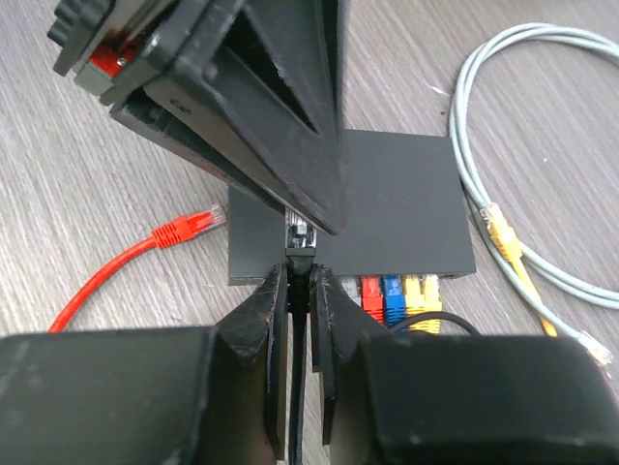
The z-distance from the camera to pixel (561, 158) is 33 centimeters.
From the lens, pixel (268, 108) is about 11 centimeters away.
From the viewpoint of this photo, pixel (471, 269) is 24 centimeters away.
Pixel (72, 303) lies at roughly 20 centimeters from the camera.
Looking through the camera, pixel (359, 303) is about 23 centimeters away.
